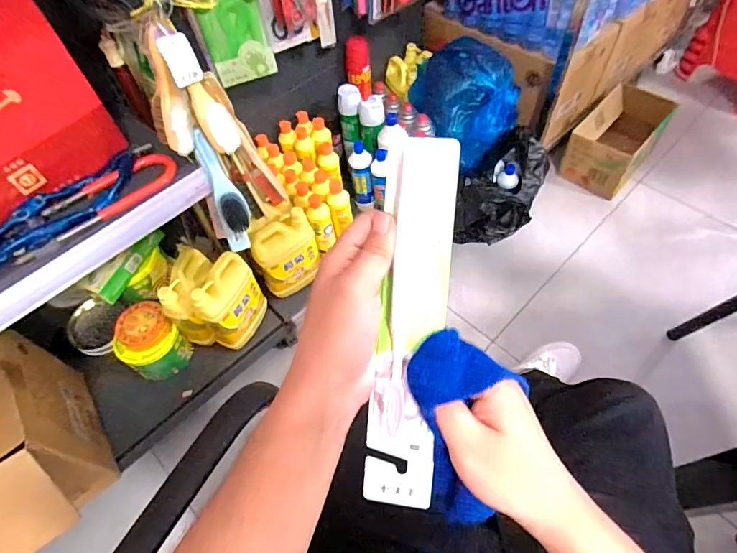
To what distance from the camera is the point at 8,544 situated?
67.8 cm

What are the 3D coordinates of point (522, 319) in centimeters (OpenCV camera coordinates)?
(41.3, 11.4, 118.2)

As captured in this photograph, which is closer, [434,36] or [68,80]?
[68,80]

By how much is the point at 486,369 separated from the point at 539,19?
45.55 inches

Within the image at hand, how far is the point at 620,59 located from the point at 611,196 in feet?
1.393

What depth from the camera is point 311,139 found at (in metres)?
1.150

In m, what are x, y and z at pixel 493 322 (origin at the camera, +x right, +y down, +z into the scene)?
(0.330, 0.120, 1.163)

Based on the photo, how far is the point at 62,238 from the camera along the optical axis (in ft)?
2.094

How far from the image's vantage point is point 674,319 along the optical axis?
3.839ft

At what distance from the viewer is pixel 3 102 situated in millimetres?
586

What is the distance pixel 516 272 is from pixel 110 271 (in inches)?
39.32

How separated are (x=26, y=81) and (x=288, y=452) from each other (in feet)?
2.097

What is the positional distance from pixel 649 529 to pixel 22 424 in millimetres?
856

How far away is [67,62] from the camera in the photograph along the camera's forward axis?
61.5cm

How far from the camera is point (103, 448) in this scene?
0.899 metres

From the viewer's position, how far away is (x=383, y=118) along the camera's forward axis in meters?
1.093

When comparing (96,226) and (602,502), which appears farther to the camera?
(96,226)

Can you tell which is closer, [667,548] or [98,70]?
[667,548]

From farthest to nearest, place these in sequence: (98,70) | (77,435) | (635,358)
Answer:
(635,358), (77,435), (98,70)

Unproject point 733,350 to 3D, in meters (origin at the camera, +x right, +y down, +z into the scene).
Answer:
(1.090, 0.222, 1.320)

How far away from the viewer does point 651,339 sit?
1.149m

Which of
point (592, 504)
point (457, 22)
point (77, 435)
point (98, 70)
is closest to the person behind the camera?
point (592, 504)

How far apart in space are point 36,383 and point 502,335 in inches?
39.97
